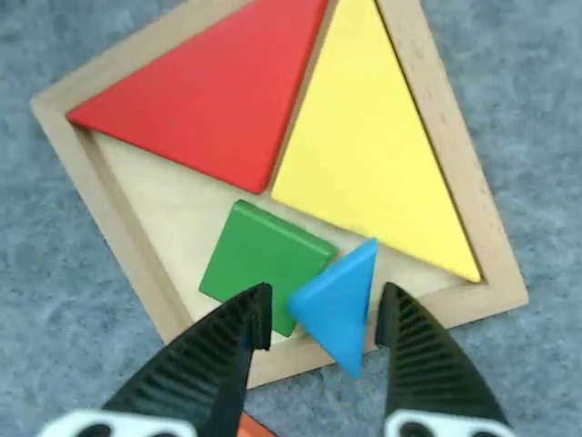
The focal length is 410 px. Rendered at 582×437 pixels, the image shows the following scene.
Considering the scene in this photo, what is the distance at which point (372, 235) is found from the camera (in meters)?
0.123

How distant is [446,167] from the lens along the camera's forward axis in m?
0.115

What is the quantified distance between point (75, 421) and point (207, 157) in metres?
0.078

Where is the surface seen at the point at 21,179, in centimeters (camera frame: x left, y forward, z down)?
(10.4, 15.3, -1.5)

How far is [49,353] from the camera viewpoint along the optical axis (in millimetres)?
173

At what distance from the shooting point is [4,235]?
0.161 meters

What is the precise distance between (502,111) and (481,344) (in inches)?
2.93

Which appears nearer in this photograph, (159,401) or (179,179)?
(159,401)

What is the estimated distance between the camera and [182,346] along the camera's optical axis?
0.311ft

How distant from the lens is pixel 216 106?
12.1 centimetres

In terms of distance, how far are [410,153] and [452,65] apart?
1.09 inches

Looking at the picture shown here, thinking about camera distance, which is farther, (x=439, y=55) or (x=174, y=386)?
(x=439, y=55)

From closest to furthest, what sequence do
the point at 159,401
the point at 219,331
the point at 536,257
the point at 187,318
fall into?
1. the point at 159,401
2. the point at 219,331
3. the point at 536,257
4. the point at 187,318

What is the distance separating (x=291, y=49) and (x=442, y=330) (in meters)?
0.084

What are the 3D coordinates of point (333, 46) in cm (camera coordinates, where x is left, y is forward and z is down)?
(-0.9, 11.1, -4.7)

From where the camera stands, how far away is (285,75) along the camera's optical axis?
0.115m

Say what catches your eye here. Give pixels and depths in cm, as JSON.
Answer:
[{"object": "yellow triangle", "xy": [373, 155], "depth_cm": 11.7}, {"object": "red triangle", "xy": [210, 101], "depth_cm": 12.1}, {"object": "square wooden tray", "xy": [94, 174], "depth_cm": 13.7}, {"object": "green square", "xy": [258, 264], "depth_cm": 13.2}, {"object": "small light-blue triangle", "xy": [344, 287], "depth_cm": 11.4}]

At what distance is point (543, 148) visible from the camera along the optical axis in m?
0.117
